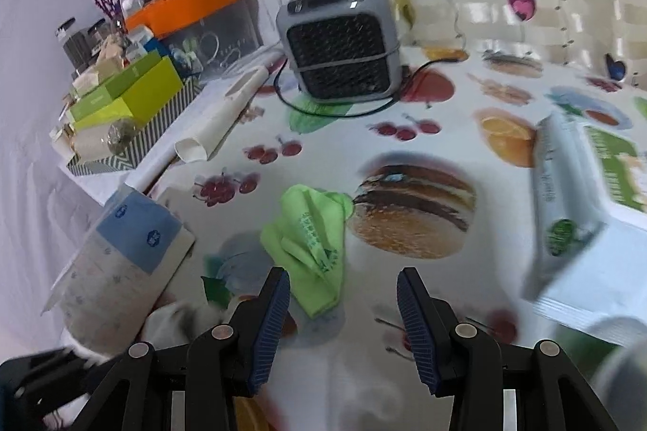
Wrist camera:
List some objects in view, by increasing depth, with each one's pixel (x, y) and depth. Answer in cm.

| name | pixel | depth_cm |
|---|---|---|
| wet wipes package | [106, 293] | 16.0 |
| green cloth | [307, 240] | 19.4 |
| paper towel roll | [203, 137] | 30.1 |
| yellow-green box | [103, 95] | 35.9 |
| striped box | [144, 141] | 39.4 |
| yellow-green box | [140, 102] | 39.6 |

